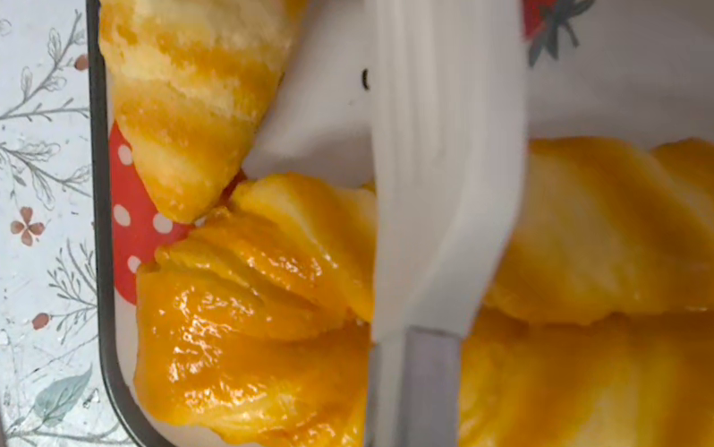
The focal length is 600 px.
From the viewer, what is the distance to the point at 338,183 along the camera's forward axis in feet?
0.699

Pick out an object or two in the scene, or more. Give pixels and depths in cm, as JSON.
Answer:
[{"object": "glossy orange braided toy loaf", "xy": [647, 399], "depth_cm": 17.7}]

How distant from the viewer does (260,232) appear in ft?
0.592

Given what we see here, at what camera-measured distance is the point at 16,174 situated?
0.706 ft

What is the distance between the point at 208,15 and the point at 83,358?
0.132 m

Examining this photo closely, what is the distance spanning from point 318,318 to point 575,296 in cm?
6.8

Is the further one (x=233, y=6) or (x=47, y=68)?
(x=47, y=68)

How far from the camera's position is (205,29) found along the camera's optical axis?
17.0cm

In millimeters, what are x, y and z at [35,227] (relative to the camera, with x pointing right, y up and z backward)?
(-128, -1, -215)

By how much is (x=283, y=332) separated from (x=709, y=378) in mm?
107

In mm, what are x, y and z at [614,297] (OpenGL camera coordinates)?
(64, -19, -183)

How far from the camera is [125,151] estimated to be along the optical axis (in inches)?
7.99

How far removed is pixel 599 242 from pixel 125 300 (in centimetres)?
14.6

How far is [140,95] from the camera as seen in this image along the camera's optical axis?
17.6 cm

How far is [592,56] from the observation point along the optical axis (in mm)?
213

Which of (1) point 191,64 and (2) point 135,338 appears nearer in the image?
(1) point 191,64

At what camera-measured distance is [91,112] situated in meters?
0.199

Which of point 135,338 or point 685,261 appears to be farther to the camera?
point 135,338
